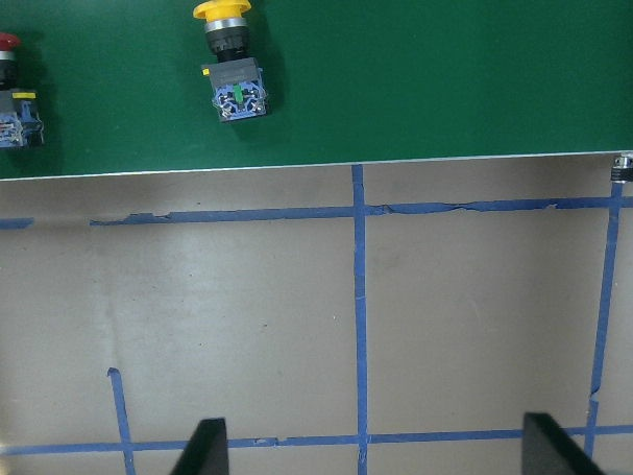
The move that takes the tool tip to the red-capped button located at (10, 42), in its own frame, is 0.244 metres to the left, 0.185 metres up and 0.203 metres forward.
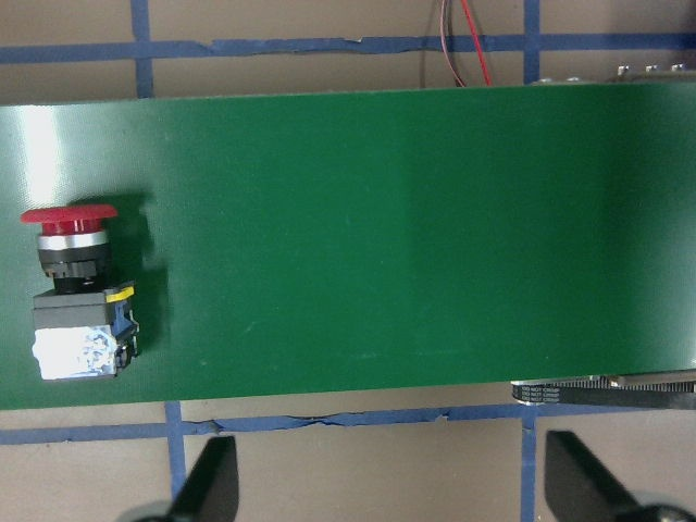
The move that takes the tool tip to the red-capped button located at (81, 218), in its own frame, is 0.137 metres to the left, 0.069 metres up and 0.081 metres forward.
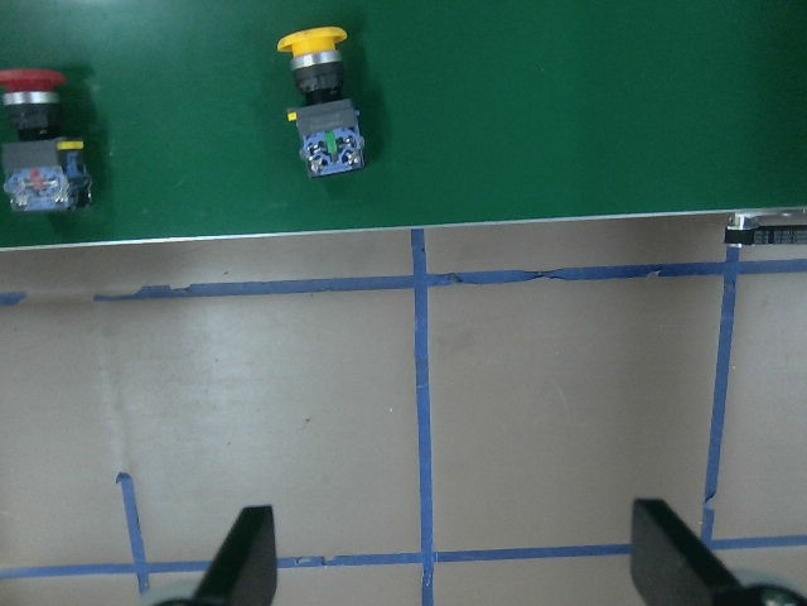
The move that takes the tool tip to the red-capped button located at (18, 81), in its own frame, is 0.234 metres to the left, 0.164 metres up and 0.191 metres forward.
